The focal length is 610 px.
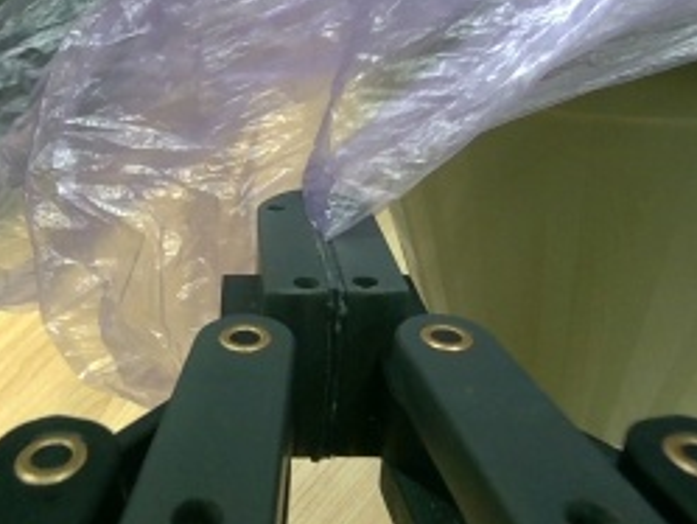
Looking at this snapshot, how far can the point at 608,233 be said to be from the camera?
15.8 centimetres

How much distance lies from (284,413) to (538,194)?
11.0cm

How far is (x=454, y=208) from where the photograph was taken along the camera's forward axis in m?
0.177

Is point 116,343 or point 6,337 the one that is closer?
point 116,343

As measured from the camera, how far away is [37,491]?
52 mm

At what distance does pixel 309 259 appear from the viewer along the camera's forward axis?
0.306ft

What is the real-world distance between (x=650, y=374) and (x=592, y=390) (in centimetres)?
1.9

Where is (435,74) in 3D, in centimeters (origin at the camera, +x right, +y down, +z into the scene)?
(1.5, -3.4, 11.1)

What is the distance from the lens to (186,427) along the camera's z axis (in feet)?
0.195

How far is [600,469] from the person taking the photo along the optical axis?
0.060m

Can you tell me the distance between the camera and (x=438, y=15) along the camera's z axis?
0.377 ft

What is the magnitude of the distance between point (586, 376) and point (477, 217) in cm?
7.0

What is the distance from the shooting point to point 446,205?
17.8 centimetres

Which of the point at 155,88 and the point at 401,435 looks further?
the point at 155,88

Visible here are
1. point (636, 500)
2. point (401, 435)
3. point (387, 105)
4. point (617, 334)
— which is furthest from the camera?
point (617, 334)

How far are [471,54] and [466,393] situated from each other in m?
0.065

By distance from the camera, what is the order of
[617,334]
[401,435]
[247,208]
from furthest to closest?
1. [617,334]
2. [247,208]
3. [401,435]

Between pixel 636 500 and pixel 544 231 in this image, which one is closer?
pixel 636 500

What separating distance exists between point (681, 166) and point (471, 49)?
0.058 m

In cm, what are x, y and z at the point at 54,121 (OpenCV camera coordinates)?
(-8.1, -3.9, 15.6)

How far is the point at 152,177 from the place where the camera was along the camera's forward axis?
152mm

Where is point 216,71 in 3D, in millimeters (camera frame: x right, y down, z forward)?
(-34, -49, 152)
